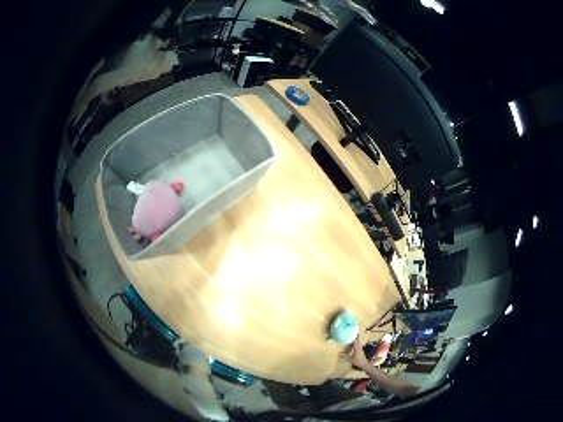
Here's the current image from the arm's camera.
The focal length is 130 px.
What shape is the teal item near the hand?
Roughly round
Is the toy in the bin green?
No, it's pink.
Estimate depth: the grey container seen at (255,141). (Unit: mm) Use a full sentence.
The grey container seen at (255,141) has a depth from the camera of 296 mm.
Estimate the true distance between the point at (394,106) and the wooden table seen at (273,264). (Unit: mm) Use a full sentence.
Between the point at (394,106) and the wooden table seen at (273,264), the distance is 760 mm.
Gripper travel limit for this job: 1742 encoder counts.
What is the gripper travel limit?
1742 encoder counts
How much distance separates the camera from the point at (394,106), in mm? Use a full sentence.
Relative to the camera, the point at (394,106) sits at a depth of 402 mm.
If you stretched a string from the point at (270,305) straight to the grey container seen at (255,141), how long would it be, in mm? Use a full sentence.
As the crow flies, the point at (270,305) to the grey container seen at (255,141) is 440 mm.
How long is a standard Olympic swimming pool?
50 metres
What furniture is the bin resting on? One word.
Table
